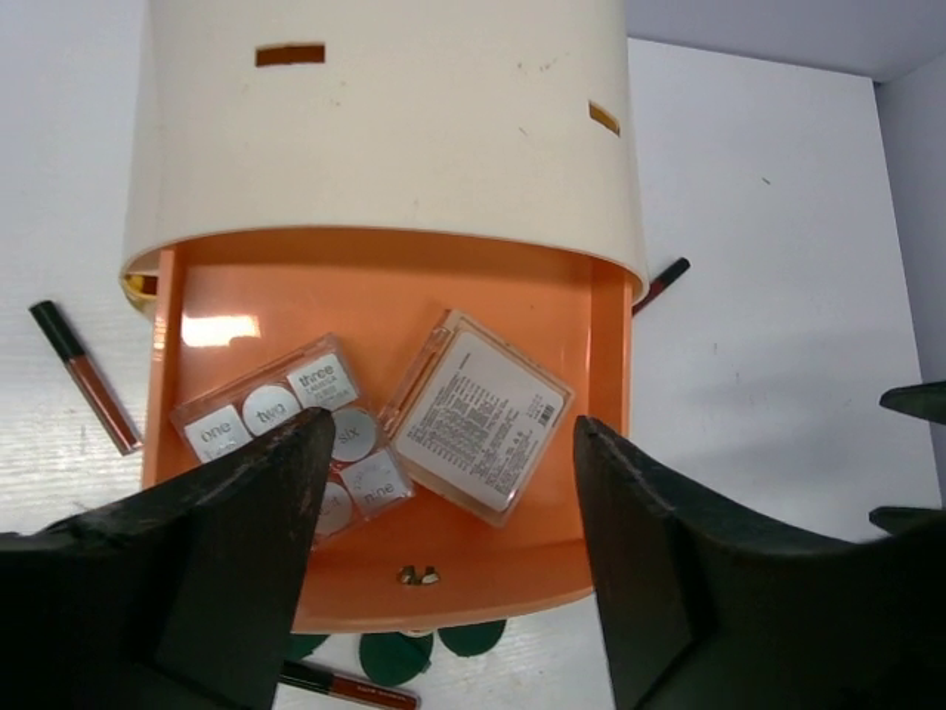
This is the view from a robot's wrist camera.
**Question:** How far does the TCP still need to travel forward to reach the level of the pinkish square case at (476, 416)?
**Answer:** Roughly 5.7 cm

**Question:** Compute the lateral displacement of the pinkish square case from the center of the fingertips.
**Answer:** 0.7 cm to the right

